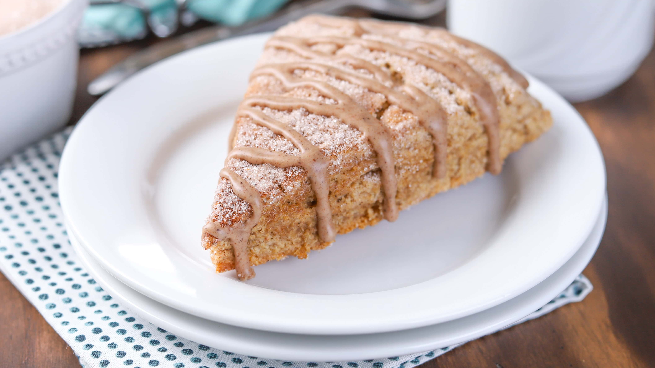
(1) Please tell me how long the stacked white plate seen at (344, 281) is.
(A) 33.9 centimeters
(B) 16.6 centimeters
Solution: B
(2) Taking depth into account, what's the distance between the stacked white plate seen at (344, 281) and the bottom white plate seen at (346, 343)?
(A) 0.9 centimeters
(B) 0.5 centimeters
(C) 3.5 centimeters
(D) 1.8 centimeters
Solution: C
